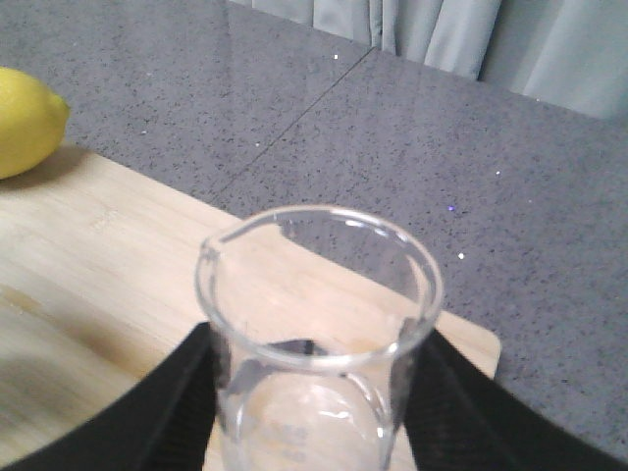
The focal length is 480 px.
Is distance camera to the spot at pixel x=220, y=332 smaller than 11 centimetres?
Yes.
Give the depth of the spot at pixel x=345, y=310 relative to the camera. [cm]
12.1
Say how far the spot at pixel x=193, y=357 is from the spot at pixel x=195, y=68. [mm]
432
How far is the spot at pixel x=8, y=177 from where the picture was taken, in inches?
12.1
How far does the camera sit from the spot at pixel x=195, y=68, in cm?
47.5
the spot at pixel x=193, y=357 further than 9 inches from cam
No.
